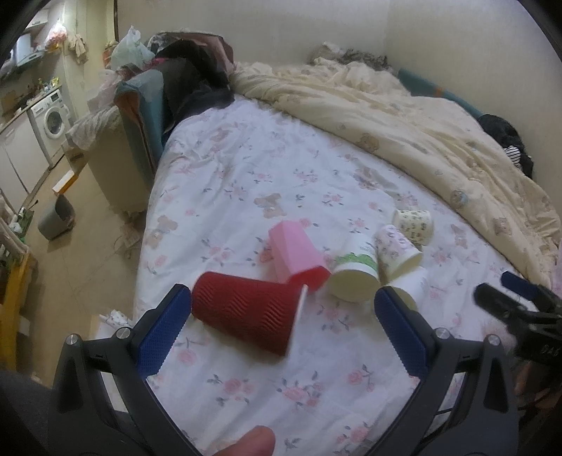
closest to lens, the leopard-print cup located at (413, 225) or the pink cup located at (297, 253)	pink cup
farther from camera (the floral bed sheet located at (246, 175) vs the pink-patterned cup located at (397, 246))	floral bed sheet
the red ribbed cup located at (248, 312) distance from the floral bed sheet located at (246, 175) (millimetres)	307
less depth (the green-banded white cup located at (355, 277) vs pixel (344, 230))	green-banded white cup located at (355, 277)
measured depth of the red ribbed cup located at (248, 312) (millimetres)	199
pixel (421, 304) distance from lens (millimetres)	226
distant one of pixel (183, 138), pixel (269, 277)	pixel (183, 138)
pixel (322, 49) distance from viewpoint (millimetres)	1184
